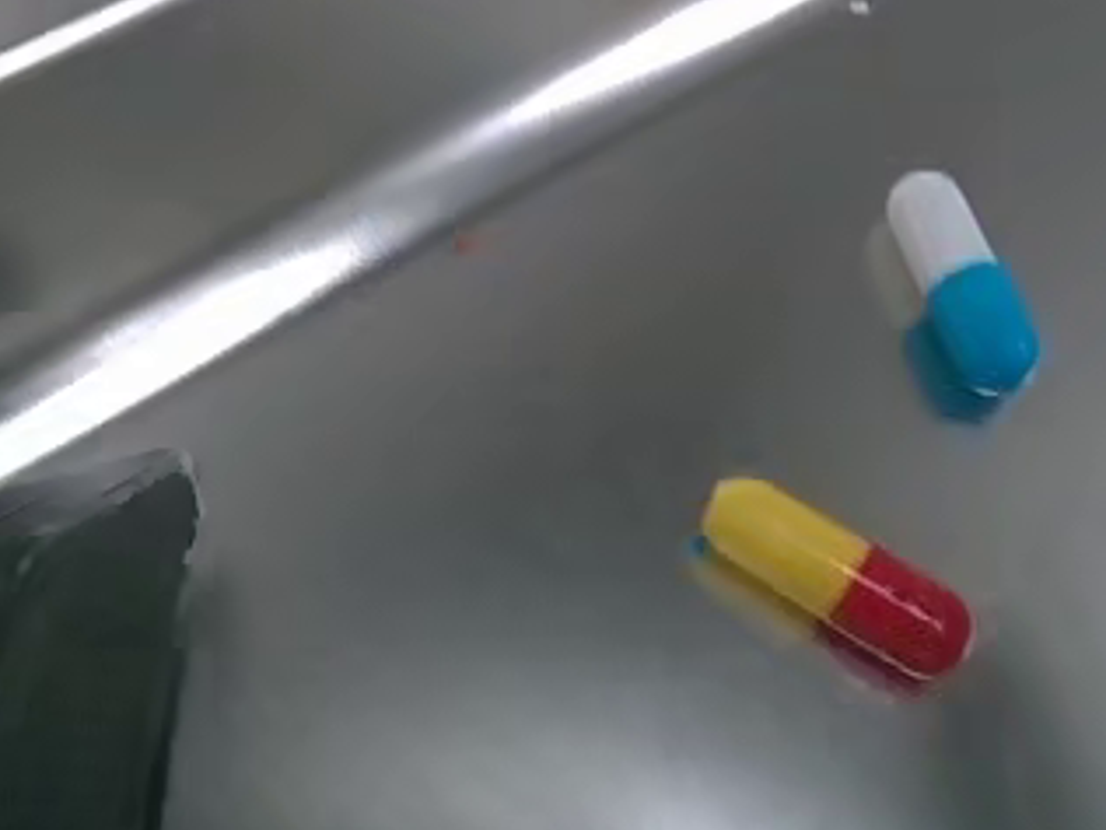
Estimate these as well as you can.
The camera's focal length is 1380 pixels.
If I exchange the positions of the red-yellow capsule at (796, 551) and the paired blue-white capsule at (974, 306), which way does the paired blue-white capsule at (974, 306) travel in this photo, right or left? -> Left
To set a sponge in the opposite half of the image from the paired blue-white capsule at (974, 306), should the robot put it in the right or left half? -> Left
